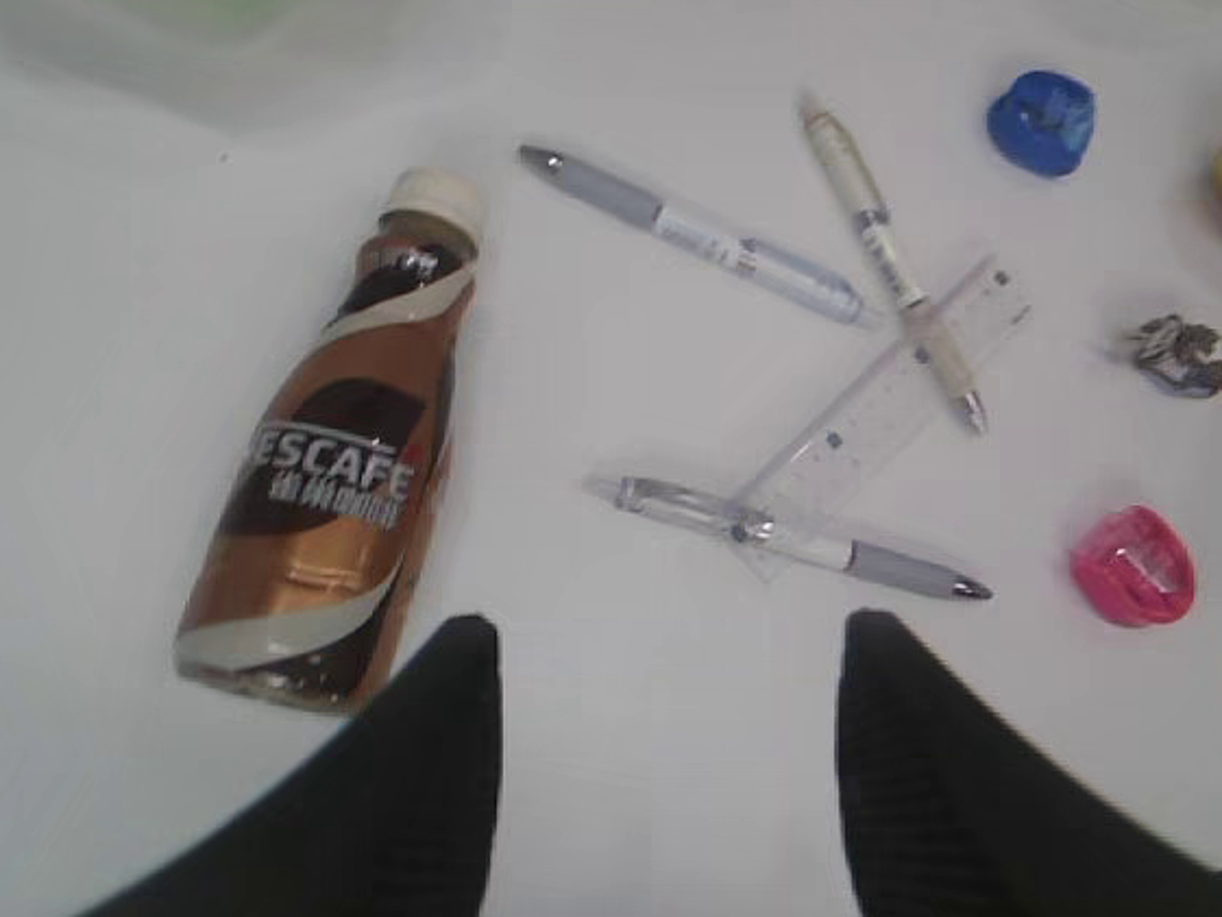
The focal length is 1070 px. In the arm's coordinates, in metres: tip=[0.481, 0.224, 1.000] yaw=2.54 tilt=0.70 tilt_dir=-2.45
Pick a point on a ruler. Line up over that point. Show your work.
Ruler: pixel (889, 410)
Spot straight below the gripper: (489, 724)
Gap right in the picture ≈ 0.137 m
Gap up in the picture ≈ 0.111 m
Picture right, in the arm's axes = (cos(yaw), sin(yaw)) = (cos(2.54), sin(2.54)) = (-0.824, 0.566)
Picture up, in the arm's axes = (-sin(yaw), cos(yaw)) = (-0.566, -0.824)
Move = gap right × picture right + gap up × picture up = 0.137 × (-0.824, 0.566) + 0.111 × (-0.566, -0.824) = (-0.176, -0.014) m
Target = tip + move = (0.481, 0.224) + (-0.176, -0.014) = (0.305, 0.210) m
Distance to move = √((-0.176)² + (-0.014)²) = 0.177 m
Already lined up (within 0.02 m)? 0.177 ≥ 0.02, so no
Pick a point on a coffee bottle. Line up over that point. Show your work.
Coffee bottle: pixel (336, 499)
Spot straight below the gripper: (489, 724)
Gap right in the picture ≈ -0.050 m
Gap up in the picture ≈ 0.057 m
Picture right, in the arm's axes = (cos(yaw), sin(yaw)) = (cos(2.54), sin(2.54)) = (-0.824, 0.566)
Picture up, in the arm's axes = (-sin(yaw), cos(yaw)) = (-0.566, -0.824)
Move = gap right × picture right + gap up × picture up = -0.050 × (-0.824, 0.566) + 0.057 × (-0.566, -0.824) = (0.009, -0.075) m
Target = tip + move = (0.481, 0.224) + (0.009, -0.075) = (0.490, 0.149) m
Distance to move = √(0.009² + (-0.075)²) = 0.076 m
Already lined up (within 0.02 m)? 0.076 ≥ 0.02, so no
